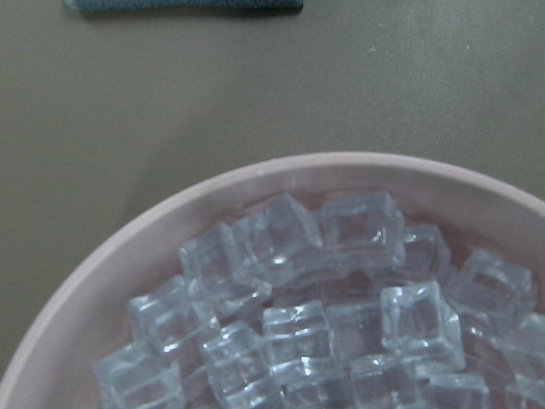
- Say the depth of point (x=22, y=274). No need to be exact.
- Approx. 22 cm.
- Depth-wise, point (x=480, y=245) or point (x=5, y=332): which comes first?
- Point (x=480, y=245).
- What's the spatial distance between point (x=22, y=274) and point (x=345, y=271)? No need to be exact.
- Approx. 17 cm.
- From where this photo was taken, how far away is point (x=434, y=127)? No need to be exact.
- Approx. 22 cm.
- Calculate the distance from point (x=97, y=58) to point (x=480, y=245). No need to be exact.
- Approx. 20 cm.
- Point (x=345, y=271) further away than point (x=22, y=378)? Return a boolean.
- True
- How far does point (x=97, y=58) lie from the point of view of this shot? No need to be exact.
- Approx. 23 cm.
